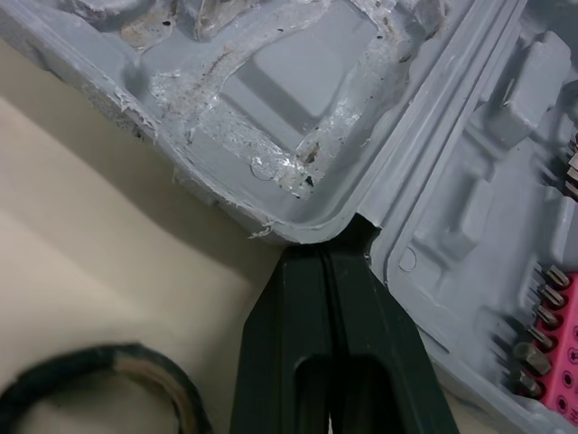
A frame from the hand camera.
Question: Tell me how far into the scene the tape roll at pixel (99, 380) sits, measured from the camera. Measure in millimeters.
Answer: Around 76 mm.

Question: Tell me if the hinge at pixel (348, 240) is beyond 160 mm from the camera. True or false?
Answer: False.

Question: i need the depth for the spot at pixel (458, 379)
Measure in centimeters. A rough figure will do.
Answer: Around 9 cm.

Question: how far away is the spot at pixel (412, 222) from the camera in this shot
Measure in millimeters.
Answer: Around 94 mm.

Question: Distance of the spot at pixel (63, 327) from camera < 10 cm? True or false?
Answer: True.

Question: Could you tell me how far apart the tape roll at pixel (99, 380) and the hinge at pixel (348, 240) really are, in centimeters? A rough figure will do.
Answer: Around 6 cm.

